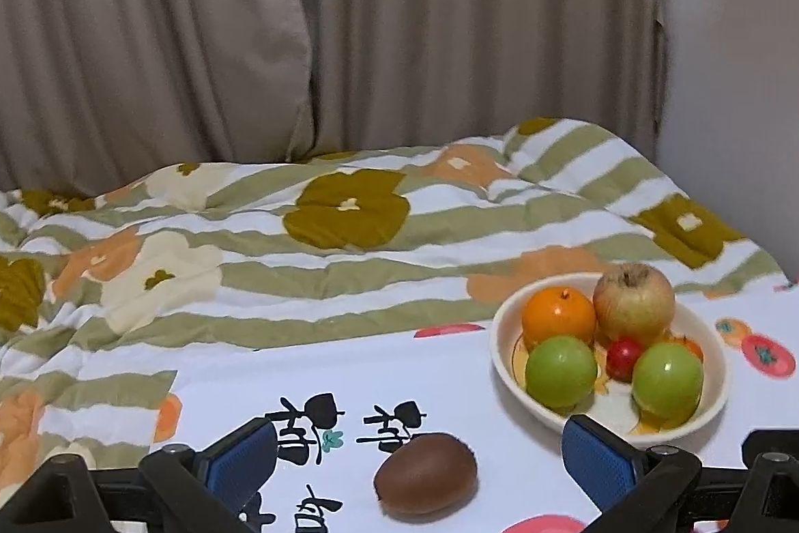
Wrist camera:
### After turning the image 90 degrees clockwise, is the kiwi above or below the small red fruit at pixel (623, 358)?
above

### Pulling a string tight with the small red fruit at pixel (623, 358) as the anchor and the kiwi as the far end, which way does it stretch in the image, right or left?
left

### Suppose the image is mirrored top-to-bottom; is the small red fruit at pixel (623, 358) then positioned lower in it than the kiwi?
yes

